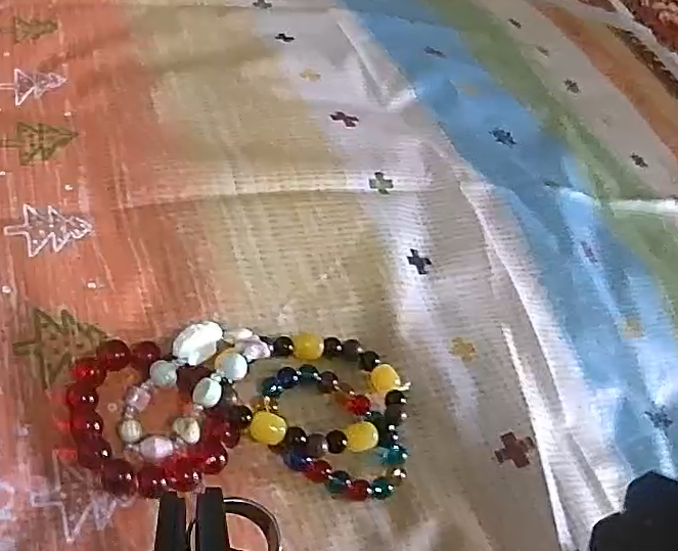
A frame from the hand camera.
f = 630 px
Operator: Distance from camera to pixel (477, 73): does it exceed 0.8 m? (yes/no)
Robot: no
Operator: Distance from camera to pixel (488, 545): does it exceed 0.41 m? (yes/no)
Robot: no
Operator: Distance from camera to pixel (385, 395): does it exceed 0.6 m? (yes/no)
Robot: no
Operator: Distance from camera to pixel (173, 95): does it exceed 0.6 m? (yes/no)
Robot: no
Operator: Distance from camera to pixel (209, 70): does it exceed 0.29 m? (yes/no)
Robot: yes
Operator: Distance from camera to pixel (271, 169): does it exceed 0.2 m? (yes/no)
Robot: yes
